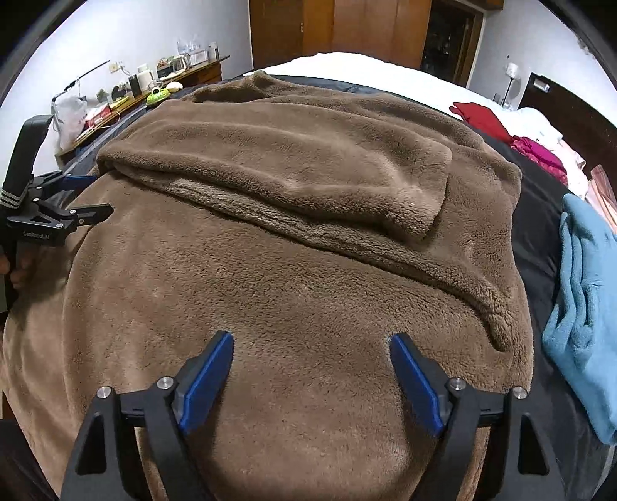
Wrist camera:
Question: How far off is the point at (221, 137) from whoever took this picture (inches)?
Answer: about 6.8 inches

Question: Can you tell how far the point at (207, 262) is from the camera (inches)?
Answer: about 5.2 inches

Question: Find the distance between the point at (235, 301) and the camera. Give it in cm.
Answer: about 12.0 centimetres

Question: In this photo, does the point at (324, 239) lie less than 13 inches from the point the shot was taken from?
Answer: yes

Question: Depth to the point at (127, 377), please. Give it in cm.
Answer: about 9.3 centimetres

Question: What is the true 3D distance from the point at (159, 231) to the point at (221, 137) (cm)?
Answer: about 9.7 centimetres

